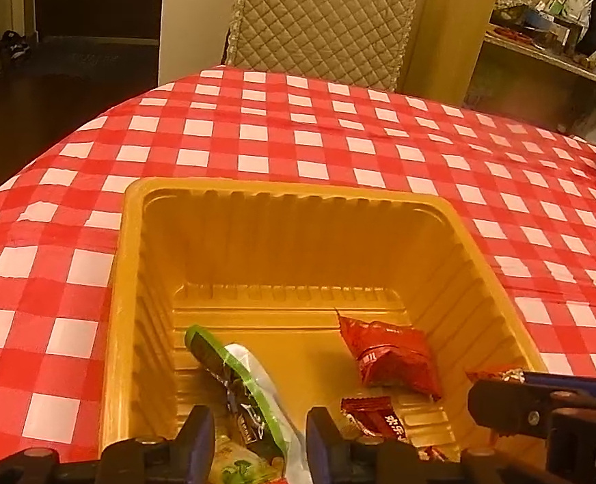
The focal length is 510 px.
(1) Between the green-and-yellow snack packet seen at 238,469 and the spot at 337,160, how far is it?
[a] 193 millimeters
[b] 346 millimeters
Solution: b
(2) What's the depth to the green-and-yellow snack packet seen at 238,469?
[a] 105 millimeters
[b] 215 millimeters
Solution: b
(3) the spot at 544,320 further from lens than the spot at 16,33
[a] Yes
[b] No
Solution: b
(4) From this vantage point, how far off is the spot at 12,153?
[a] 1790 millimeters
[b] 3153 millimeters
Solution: a
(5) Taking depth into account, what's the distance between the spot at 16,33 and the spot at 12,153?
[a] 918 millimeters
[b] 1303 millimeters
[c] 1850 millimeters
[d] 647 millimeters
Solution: b
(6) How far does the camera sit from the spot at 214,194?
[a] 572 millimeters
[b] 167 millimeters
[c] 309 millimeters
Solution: c
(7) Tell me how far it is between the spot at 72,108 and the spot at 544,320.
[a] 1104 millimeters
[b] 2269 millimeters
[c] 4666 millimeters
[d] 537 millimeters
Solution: b
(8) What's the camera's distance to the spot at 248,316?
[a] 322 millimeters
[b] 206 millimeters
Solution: a
